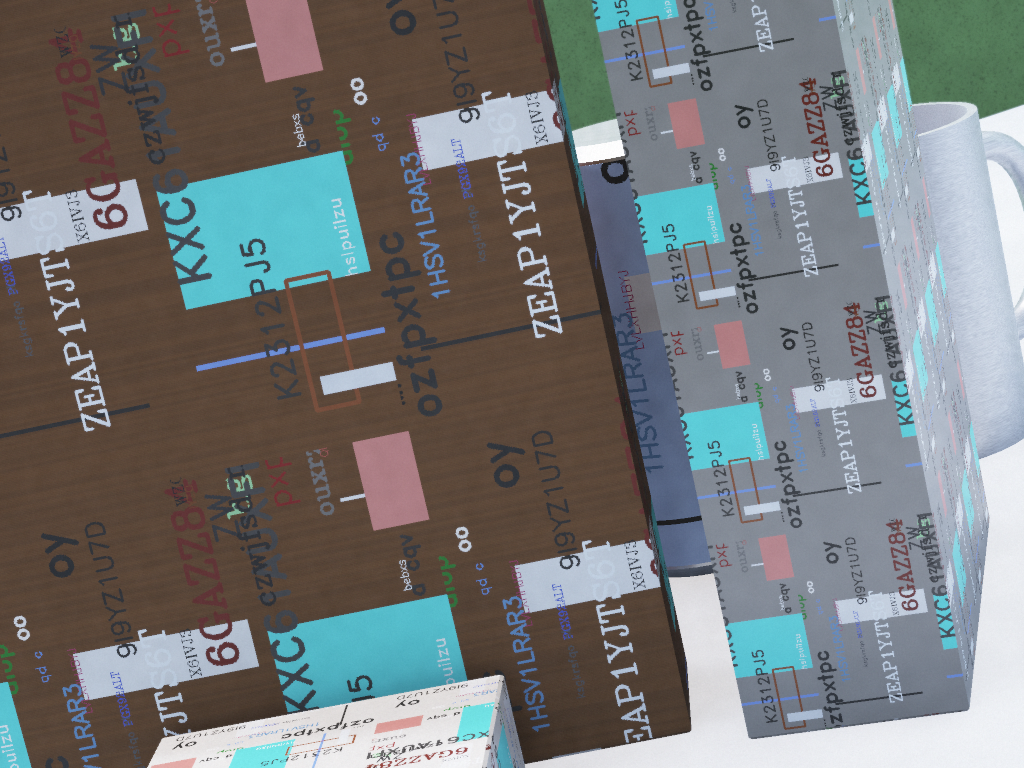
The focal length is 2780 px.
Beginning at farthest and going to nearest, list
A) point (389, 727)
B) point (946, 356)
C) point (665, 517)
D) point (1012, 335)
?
point (1012, 335), point (665, 517), point (946, 356), point (389, 727)

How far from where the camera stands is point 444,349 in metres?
0.69

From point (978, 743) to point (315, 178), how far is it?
210mm

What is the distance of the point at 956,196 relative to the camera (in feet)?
2.87

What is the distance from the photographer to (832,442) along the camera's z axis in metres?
0.67

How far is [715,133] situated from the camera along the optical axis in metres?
0.66

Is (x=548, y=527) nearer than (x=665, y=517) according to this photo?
Yes

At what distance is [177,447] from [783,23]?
185mm

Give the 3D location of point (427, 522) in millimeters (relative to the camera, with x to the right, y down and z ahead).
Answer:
(-21, 35, 701)

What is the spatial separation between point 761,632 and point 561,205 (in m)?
0.12

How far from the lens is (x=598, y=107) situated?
4379mm

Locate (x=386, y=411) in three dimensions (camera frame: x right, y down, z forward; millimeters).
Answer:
(-31, 7, 694)

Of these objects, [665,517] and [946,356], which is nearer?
[946,356]

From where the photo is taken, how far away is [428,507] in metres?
0.70

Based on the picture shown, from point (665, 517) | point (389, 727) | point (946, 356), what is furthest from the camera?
point (665, 517)

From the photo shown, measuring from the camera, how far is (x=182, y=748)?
702mm

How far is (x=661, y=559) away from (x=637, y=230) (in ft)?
0.38

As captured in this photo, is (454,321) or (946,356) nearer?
(454,321)

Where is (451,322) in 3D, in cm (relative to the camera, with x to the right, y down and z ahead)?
(-1.5, -1.5, 68.8)

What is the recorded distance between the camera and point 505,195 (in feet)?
2.23

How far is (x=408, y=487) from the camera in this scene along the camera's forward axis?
0.70 m

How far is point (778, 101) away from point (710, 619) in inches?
7.67

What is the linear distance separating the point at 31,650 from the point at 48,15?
0.16m
